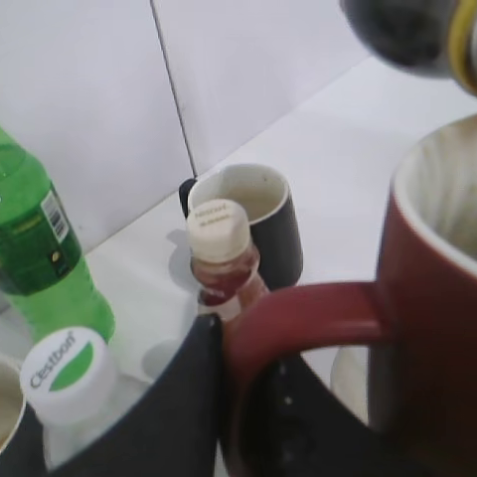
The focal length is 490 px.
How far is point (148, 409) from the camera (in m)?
0.077
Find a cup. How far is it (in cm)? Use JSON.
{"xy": [449, 303], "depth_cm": 6.6}
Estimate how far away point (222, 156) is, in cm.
58.1
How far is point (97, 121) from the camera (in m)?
0.444
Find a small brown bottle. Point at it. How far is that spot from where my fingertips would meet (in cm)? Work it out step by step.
Where the fingertips would meet: at (236, 366), depth: about 12.0 cm
Small brown bottle: at (227, 257), depth: about 24.1 cm
Ahead = object depth - fingertip depth = 24.1 - 12.0 = 12.1 cm
Right of the fingertips: about -0.2 cm
Down from the fingertips: about -1.8 cm
Distance = sqrt(ahead^2 + right^2 + down^2) = sqrt(12.1^2 + (-0.2)^2 + (-1.8)^2) = 12.2 cm
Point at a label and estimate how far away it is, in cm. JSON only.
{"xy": [30, 252], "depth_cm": 30.2}
